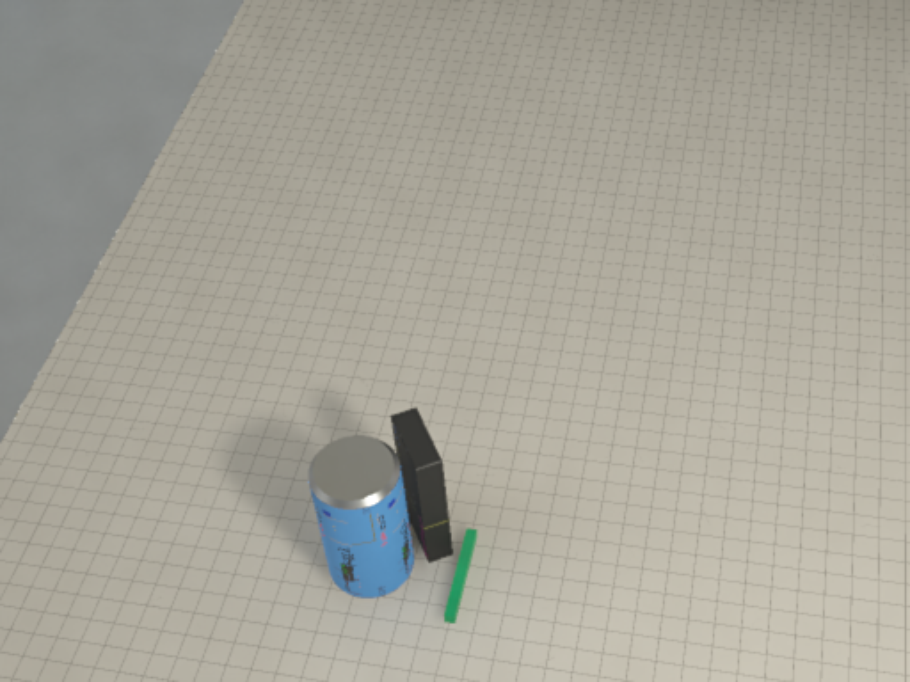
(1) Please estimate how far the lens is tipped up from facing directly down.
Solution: 43°.
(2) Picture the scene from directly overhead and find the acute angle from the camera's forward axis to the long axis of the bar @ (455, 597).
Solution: 17°.
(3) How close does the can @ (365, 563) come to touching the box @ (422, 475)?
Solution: 0.8 cm.
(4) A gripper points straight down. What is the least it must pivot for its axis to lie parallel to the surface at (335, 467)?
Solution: 90°.
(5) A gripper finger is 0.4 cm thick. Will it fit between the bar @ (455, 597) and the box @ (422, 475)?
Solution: Yes.
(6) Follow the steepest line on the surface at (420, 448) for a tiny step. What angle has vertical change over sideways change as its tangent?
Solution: 1°.
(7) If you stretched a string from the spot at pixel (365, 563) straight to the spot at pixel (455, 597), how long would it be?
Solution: 7.6 cm.
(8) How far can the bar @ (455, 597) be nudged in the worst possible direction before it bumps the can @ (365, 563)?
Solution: 3.4 cm.
